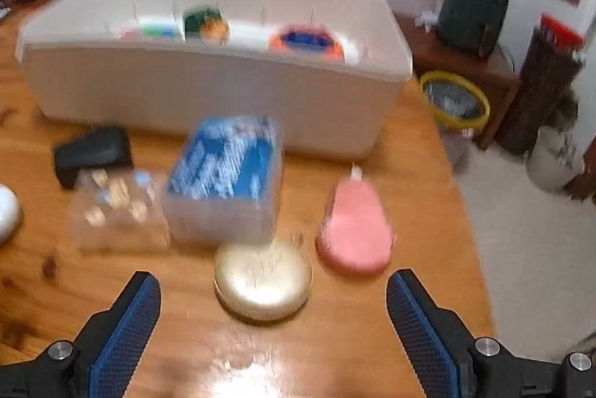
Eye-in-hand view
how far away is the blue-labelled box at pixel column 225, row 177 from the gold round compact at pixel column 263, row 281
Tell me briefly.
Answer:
Looks like 0.056 m.
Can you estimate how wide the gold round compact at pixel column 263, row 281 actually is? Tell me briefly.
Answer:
Roughly 0.051 m.
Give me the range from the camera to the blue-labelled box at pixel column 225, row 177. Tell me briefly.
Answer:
Approximately 0.181 m.
